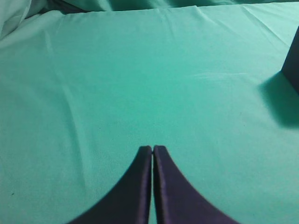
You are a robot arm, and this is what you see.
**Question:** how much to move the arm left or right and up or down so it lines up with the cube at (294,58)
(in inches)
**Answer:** 8.4 inches to the right / 0.5 inches up

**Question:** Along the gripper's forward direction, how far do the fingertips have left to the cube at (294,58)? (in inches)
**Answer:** 9.8 inches

